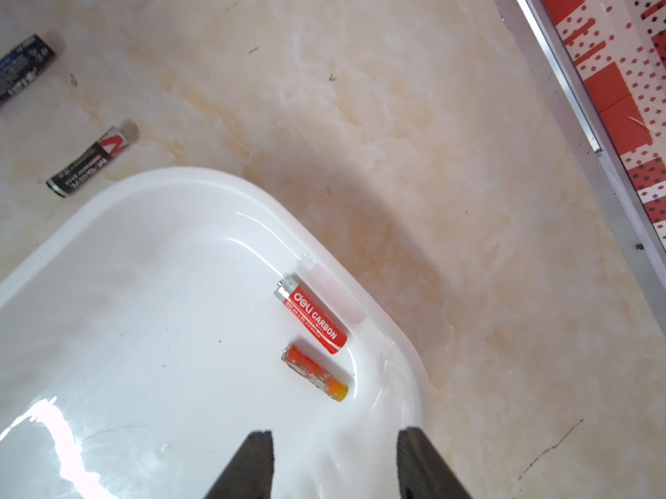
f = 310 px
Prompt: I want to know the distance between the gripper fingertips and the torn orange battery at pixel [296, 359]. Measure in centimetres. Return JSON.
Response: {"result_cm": 8.8}

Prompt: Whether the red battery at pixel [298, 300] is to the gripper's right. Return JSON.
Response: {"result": false}

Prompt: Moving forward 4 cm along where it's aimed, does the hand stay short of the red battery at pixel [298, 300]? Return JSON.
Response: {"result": true}

